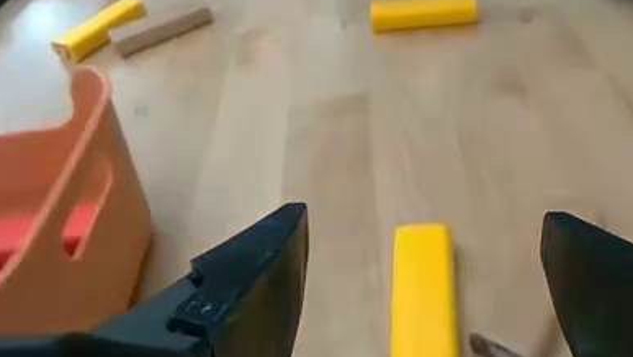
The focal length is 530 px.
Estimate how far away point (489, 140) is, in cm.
28.1
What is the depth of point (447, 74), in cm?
33.1
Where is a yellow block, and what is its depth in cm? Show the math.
Position in the image: (424, 343)
Edges: (394, 325), (457, 323)
Size in pixels = √((457 − 394)² + (325 − 323)²) = 63 px
True size ≈ 2.3 cm
Distance from the camera = focal length × true size ÷ size in pixels = 530 × 2.3 ÷ 63 = 19.3 cm
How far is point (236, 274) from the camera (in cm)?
7.4
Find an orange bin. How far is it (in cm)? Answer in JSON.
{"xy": [43, 171], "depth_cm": 25.8}
